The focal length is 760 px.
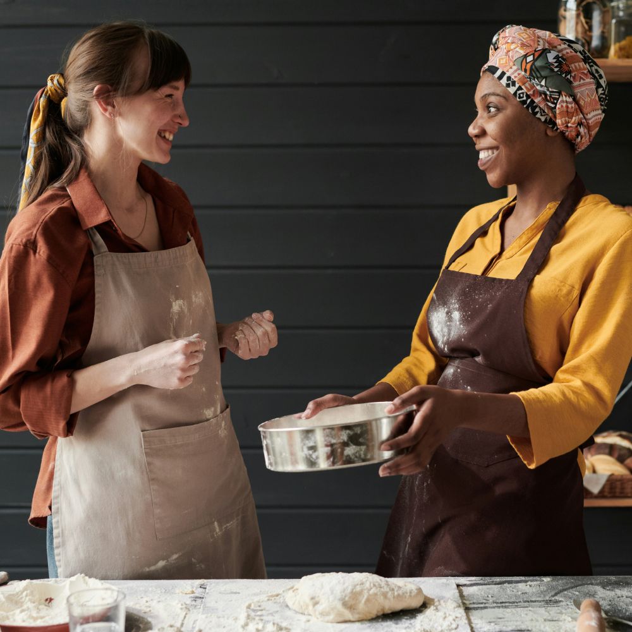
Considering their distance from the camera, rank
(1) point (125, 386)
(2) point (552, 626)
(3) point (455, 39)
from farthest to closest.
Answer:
(3) point (455, 39), (1) point (125, 386), (2) point (552, 626)

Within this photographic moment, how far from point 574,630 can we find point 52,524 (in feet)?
3.41

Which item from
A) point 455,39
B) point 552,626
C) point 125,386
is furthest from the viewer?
point 455,39

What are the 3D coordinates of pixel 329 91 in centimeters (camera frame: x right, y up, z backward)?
(5, 82, -277)

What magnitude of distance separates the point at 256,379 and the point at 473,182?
108 centimetres

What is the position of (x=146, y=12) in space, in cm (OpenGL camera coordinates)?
(-61, 110, -275)

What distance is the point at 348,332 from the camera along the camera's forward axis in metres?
2.83

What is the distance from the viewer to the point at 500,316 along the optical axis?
5.24ft

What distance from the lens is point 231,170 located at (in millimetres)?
2803

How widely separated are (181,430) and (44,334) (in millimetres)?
359

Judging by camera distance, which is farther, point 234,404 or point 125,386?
point 234,404

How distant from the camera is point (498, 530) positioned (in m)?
1.59

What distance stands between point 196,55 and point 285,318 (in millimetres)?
1015

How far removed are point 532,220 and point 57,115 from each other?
1091 mm

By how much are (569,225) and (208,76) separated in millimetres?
1628

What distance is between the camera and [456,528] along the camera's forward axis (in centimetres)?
163

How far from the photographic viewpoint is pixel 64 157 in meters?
1.66

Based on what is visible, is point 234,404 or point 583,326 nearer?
point 583,326

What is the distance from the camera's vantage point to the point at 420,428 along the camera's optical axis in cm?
127

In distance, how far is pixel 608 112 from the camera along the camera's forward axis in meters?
2.75

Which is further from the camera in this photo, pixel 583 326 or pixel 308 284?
pixel 308 284

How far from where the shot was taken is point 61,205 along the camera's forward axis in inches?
60.5

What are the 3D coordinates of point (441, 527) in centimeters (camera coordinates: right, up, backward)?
(27, -46, -166)
